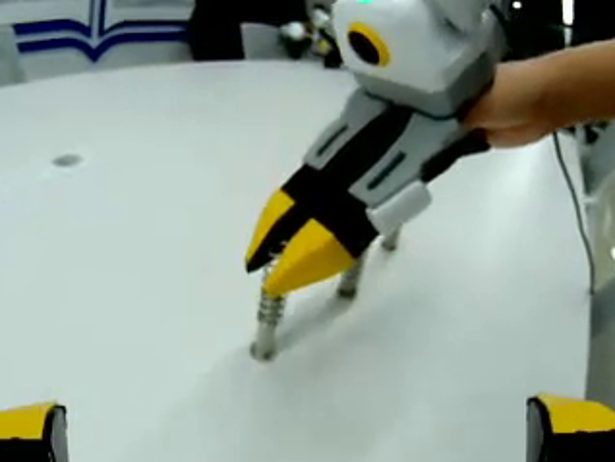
- farther target (the spot at pixel 93,62, the pin near 267,337): The spot at pixel 93,62.
- line length the pin near 267,337 to the spot at pixel 273,285: 2.0 inches.
- estimated depth of the spot at pixel 327,451: 8.0 inches.
- the spot at pixel 273,285 observed depth: 8.4 inches.
- closer one (the spot at pixel 517,333, the spot at pixel 153,159): The spot at pixel 517,333.
- the spot at pixel 188,190 depth value: 17.3 inches.
- point-to-point distance the spot at pixel 327,451–the spot at pixel 93,62: 93.5 inches.
- depth to the spot at pixel 72,420: 7.2 inches.
